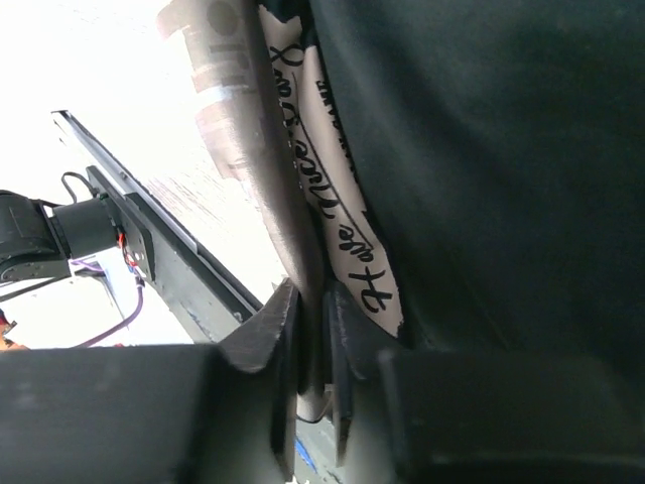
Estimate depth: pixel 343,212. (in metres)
0.133 metres
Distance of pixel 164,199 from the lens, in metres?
0.333 metres
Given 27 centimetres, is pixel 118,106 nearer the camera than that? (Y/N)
N
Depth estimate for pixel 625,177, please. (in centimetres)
8.4 centimetres
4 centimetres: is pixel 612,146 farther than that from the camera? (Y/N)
Y
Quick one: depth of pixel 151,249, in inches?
16.2 inches
